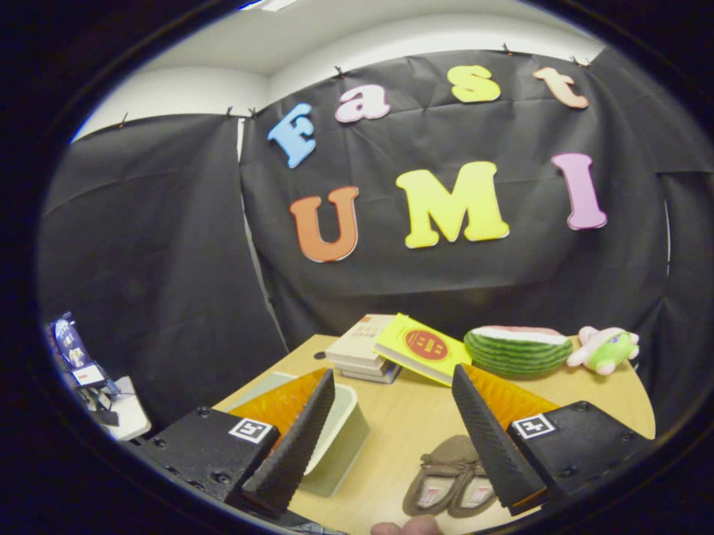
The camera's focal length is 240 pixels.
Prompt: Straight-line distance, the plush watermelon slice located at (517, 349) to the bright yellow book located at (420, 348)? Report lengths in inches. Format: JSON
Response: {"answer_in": 9.6}

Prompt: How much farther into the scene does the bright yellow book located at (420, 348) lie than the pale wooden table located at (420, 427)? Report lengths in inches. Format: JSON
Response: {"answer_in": 6.7}

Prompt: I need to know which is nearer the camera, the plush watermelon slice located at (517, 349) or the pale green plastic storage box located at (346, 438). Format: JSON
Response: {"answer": "pale green plastic storage box"}

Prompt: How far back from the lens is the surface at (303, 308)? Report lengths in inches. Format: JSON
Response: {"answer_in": 41.6}

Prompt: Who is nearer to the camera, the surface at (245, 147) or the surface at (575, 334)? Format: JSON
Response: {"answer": "surface at (575, 334)"}

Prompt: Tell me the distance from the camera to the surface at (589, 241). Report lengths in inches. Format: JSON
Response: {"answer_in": 19.3}

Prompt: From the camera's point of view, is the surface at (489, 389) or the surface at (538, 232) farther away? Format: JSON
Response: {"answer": "surface at (538, 232)"}

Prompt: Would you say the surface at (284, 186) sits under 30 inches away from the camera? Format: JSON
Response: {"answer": false}

